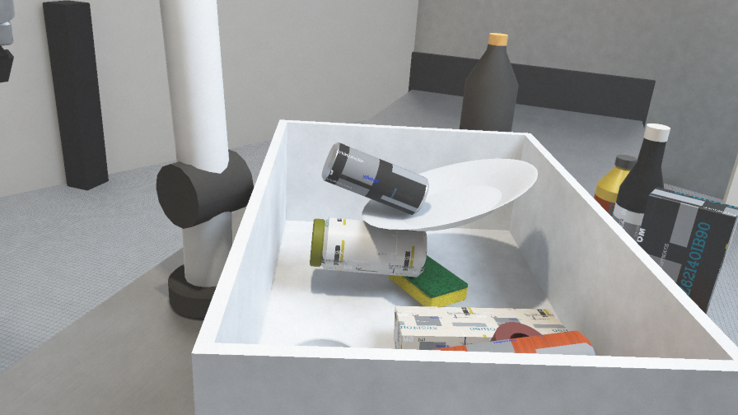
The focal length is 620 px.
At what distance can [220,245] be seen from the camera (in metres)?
0.740

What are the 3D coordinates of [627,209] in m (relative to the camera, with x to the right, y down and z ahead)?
(0.359, 0.003, 0.861)

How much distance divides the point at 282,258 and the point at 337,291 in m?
0.119

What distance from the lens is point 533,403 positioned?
0.444m

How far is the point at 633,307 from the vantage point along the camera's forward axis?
0.603 metres

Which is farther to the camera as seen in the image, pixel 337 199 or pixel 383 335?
pixel 337 199

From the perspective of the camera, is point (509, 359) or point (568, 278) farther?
point (568, 278)

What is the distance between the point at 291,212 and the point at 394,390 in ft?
2.009

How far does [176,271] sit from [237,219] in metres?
0.247

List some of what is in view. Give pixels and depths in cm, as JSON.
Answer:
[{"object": "sponge", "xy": [433, 286], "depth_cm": 80.5}, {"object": "plate", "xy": [458, 195], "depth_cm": 84.3}, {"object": "can", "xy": [375, 179], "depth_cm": 78.2}, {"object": "jar", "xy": [366, 248], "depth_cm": 77.9}]

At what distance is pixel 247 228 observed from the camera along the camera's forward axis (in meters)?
0.601

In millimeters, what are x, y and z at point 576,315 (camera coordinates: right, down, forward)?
(249, 130, 740)

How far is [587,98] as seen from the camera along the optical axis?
187.3 centimetres

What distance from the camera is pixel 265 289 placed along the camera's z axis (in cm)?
75.5

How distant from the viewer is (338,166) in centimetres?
77.2

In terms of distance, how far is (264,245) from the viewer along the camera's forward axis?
723mm

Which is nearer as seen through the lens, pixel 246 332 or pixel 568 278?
pixel 246 332

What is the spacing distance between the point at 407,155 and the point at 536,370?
590 millimetres
